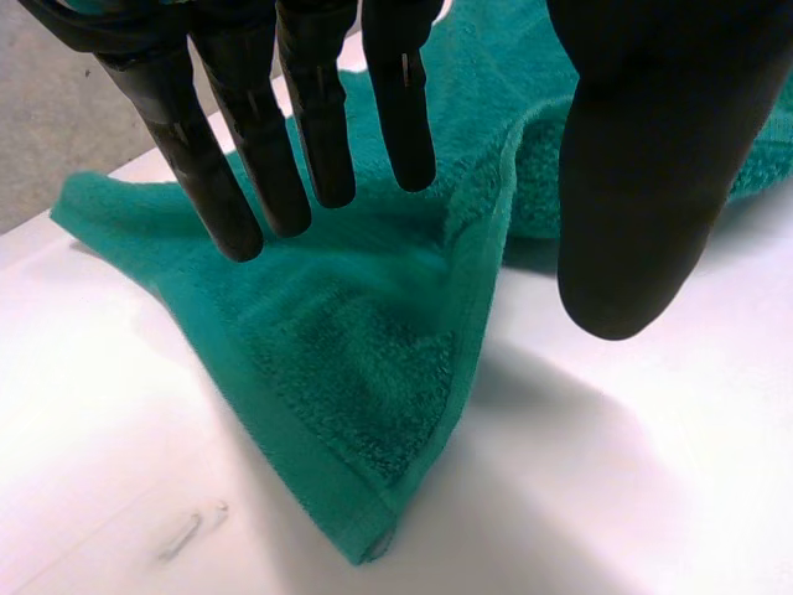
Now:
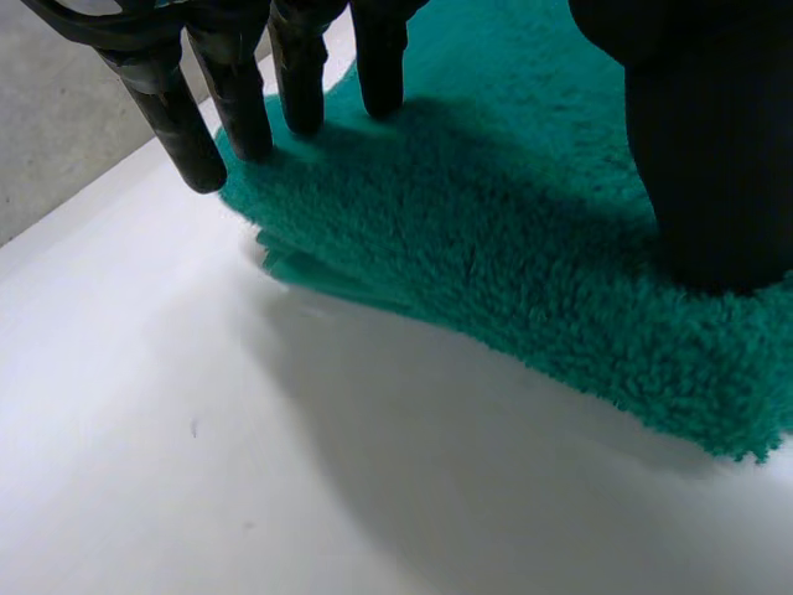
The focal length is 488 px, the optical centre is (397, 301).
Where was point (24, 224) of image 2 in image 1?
[142, 149]
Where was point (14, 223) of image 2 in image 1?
[135, 146]
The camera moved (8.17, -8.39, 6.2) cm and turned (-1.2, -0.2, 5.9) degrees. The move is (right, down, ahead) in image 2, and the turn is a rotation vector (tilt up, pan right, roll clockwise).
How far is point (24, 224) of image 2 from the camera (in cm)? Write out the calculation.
In image 1: (142, 149)
Lens distortion: small
Corrected for the turn = (142, 149) rotated by (1.2, 0.2, -5.9) degrees = (128, 165)
Disparity in x = 128 - 24 = 104 px
Pixels from centre = 128 - 397 = -269 px
Depth = (focal length * move right - pixels from centre * move ahead) / disparity = (488 * 8.17 - (-269) * 6.2) / 104 = (3986.96 - (-1667.8)) / 104 = 5654.76 / 104 = 54.4 cm
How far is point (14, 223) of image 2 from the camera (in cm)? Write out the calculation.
In image 1: (135, 146)
Lens distortion: small
Corrected for the turn = (135, 146) rotated by (1.2, 0.2, -5.9) degrees = (120, 163)
Disparity in x = 120 - 14 = 106 px
Pixels from centre = 120 - 397 = -277 px
Depth = (focal length * move right - pixels from centre * move ahead) / disparity = (488 * 8.17 - (-277) * 6.2) / 106 = (3986.96 - (-1717.4)) / 106 = 5704.36 / 106 = 53.8 cm
